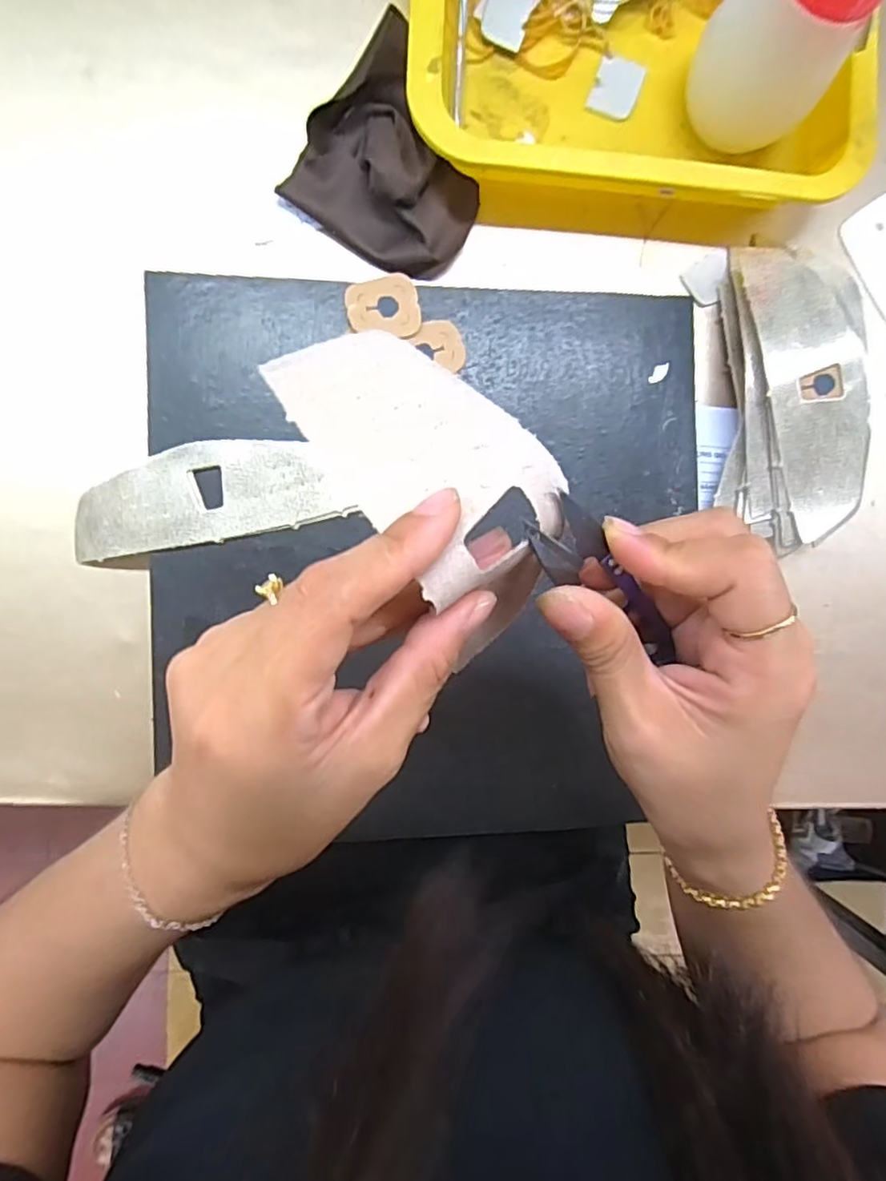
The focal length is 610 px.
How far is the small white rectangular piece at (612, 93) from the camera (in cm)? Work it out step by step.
Edges: (626, 59), (605, 117)
Real size ≈ 3.6 cm
Size in pixels = √((626 − 605)² + (117 − 59)²) = 62 px
Depth = focal length × real size / size in pixels = 610 × 3.6 / 62 = 35.4 cm
